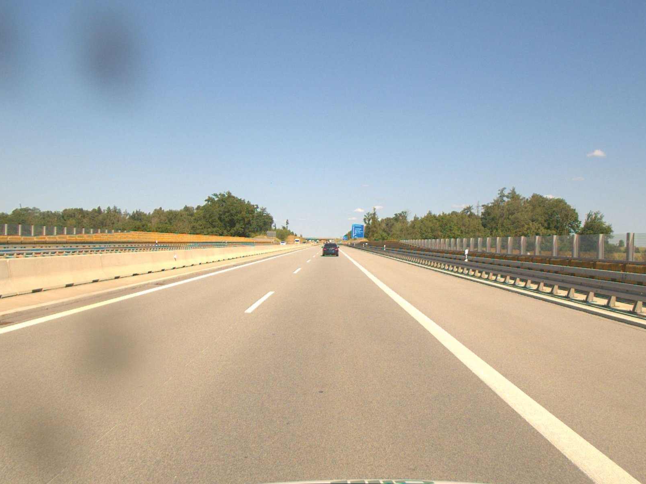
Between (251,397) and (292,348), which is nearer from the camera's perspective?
(251,397)

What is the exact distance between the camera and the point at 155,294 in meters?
18.6

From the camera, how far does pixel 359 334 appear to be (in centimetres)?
1081

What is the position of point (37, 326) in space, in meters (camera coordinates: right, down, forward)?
(-5.01, 1.42, 11.65)

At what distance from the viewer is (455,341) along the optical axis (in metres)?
10.1

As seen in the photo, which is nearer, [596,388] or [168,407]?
[168,407]

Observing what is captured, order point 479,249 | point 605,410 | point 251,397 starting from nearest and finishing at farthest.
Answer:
point 605,410 < point 251,397 < point 479,249

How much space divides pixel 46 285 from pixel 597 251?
610 inches

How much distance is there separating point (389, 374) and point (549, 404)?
195 centimetres

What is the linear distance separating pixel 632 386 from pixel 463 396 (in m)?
2.02

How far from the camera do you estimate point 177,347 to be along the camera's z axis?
9.42 m

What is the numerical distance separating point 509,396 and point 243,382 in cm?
281

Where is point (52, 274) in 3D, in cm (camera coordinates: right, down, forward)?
(-714, 83, 1753)

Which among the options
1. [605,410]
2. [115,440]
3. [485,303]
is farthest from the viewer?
[485,303]

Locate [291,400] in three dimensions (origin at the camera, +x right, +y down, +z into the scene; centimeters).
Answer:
(-31, 147, 638)

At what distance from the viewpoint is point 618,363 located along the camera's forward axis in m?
8.30

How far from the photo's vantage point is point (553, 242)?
912 inches

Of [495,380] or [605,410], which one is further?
[495,380]

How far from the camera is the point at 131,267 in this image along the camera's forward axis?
79.7 feet

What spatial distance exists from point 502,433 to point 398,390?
1688mm

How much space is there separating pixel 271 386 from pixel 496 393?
2344 millimetres

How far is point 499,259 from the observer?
1015 inches

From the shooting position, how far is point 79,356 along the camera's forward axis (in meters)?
8.71
